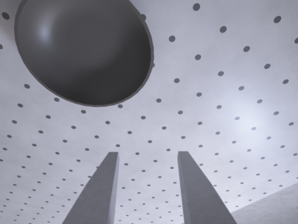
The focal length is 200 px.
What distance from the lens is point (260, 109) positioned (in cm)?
28.6

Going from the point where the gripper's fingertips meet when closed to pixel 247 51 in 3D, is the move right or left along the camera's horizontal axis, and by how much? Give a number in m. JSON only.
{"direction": "right", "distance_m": 0.111}

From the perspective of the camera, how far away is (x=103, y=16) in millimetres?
201

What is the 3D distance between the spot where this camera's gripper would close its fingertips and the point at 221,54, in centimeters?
15.4

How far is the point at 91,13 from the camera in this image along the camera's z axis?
7.83 inches

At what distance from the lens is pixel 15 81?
25.4cm

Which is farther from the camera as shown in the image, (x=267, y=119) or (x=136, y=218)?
(x=136, y=218)

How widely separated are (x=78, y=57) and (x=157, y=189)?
1.036ft

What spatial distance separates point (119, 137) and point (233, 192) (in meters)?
0.286

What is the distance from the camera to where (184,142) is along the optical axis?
333mm

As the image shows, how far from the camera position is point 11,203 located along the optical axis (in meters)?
0.470

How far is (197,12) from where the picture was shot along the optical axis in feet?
0.666

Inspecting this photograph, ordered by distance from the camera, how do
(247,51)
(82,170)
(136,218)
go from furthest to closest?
(136,218) > (82,170) > (247,51)

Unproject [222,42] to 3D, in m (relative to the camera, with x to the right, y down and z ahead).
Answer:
(0.080, -0.075, 0.223)

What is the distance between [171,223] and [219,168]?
0.877 feet

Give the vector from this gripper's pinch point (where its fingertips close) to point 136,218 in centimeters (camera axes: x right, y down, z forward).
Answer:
(-3.3, 24.3, 38.4)

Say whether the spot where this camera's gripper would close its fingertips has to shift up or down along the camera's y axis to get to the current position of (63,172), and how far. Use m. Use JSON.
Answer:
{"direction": "down", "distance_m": 0.084}

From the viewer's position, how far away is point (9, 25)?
210 mm

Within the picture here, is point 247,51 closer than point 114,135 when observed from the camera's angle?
Yes

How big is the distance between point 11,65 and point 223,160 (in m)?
0.349

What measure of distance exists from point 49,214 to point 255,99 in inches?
20.79

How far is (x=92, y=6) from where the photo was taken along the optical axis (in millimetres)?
194

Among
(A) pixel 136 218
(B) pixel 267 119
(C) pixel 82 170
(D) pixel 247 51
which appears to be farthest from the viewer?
(A) pixel 136 218

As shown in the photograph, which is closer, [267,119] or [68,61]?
[68,61]

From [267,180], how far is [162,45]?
14.01 inches

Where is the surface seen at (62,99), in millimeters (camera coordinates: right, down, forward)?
(-116, -16, 273)

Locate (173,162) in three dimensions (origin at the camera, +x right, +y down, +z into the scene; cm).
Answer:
(4.4, 9.0, 36.7)
